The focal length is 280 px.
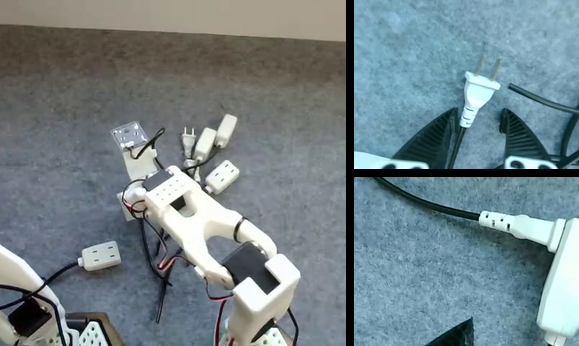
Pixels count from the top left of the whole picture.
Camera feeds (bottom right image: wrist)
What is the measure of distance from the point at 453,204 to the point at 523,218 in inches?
1.63

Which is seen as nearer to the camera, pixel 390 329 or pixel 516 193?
pixel 516 193

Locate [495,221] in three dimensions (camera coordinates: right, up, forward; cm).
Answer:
(1.3, 1.8, 12.9)

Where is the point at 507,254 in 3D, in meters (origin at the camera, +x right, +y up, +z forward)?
(0.021, 0.004, 0.142)

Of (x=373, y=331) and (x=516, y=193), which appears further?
(x=373, y=331)

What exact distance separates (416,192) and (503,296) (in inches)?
2.73

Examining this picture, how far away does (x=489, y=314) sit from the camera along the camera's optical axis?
0.146 m

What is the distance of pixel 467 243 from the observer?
0.480 feet

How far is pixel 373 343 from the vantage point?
0.164m

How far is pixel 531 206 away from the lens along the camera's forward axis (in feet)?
0.450

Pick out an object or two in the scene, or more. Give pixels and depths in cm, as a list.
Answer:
- black lead [396,191]: 15.2 cm

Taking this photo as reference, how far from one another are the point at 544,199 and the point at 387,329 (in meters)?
0.110

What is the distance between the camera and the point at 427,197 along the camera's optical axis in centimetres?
15.0

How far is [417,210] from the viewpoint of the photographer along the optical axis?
15.2 centimetres

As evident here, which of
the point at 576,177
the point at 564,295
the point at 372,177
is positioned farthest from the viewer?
the point at 372,177

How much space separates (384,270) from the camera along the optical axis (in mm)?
159

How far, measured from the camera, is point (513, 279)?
0.142 meters

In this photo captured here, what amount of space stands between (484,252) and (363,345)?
0.289 ft
